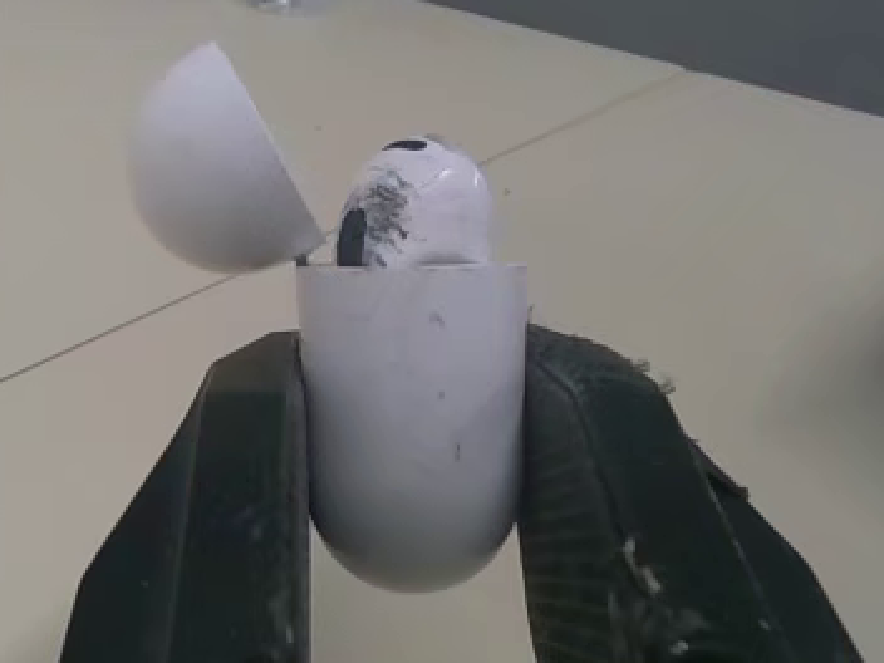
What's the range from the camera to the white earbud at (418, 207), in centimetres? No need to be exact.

8 cm

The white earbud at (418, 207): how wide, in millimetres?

12 mm

